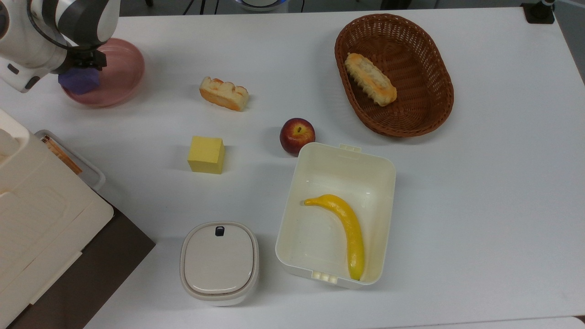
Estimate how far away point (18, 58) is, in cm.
65.4
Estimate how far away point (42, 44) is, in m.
0.678
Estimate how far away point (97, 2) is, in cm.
63.5
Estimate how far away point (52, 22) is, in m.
0.646
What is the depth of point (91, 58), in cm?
83.6
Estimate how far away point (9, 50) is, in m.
0.622
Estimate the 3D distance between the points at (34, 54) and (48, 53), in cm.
3.7
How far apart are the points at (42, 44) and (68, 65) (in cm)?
12.9
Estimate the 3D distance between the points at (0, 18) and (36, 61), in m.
0.121
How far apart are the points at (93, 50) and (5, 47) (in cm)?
23.5
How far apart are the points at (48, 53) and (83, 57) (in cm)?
13.2
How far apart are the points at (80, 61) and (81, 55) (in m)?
0.013
